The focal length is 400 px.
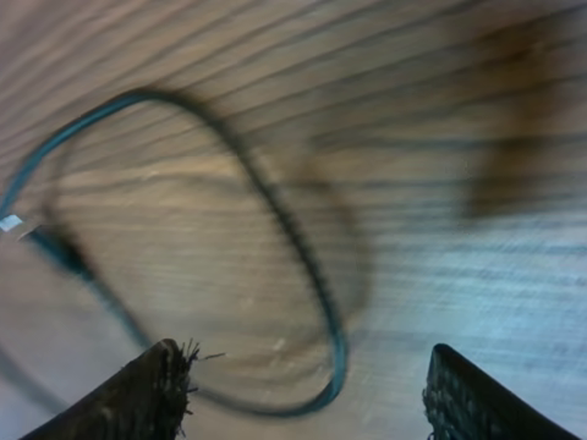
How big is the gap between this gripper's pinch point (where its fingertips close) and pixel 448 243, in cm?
5.6

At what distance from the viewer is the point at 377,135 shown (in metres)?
0.11

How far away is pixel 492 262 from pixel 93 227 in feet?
0.57

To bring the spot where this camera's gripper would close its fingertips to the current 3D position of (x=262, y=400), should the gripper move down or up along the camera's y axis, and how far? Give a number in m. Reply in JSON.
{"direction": "down", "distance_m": 0.054}

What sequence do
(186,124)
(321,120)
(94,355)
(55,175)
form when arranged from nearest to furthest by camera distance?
(321,120)
(186,124)
(55,175)
(94,355)

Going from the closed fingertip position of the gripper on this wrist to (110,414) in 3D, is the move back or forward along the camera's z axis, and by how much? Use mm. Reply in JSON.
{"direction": "back", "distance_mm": 32}

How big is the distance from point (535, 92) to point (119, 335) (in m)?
0.23

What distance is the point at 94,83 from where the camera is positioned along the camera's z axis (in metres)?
0.15

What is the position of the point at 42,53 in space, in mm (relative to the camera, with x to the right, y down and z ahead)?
(-98, -66, 159)

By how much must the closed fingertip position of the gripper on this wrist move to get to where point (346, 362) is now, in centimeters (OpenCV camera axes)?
(1.7, 2.3, 6.4)

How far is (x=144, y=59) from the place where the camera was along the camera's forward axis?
0.454 feet

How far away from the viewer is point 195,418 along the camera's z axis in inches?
9.09

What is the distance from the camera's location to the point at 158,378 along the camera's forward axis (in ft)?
0.26

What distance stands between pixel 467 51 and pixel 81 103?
5.64 inches

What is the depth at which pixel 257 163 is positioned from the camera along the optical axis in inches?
5.36

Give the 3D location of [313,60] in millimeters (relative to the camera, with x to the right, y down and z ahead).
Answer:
(6, -46, 113)

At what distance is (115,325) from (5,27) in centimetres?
15.0

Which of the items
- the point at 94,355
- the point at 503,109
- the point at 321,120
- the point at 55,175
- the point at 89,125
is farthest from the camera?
the point at 94,355

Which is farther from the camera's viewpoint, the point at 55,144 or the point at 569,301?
the point at 55,144

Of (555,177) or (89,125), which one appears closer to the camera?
(555,177)

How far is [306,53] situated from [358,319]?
0.09 m

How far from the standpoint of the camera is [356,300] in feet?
0.47

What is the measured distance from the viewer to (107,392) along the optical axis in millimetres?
69

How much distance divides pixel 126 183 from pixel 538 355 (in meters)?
0.17

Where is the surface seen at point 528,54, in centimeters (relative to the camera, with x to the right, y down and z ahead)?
(5.5, -3.9, 9.0)

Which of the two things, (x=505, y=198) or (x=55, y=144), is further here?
(x=55, y=144)

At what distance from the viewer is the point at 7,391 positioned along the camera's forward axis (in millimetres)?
350
